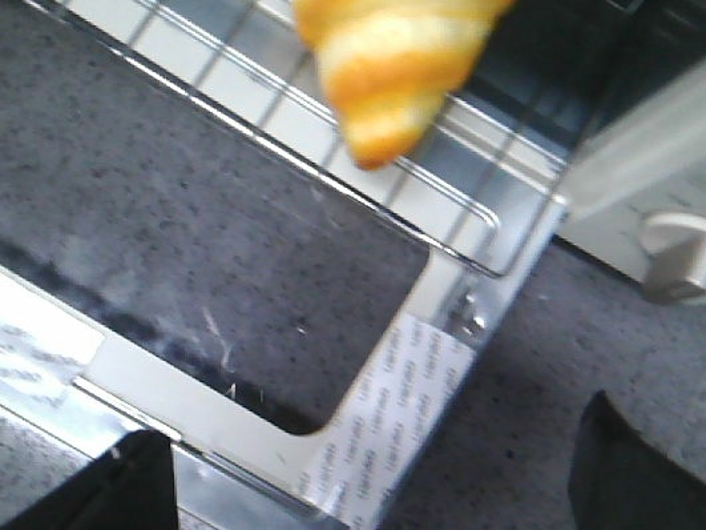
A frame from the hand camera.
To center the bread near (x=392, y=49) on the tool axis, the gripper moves 0.8 cm right and 7.1 cm up.
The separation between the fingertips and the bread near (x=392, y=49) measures 11.1 cm.
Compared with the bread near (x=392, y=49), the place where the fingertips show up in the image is lower.
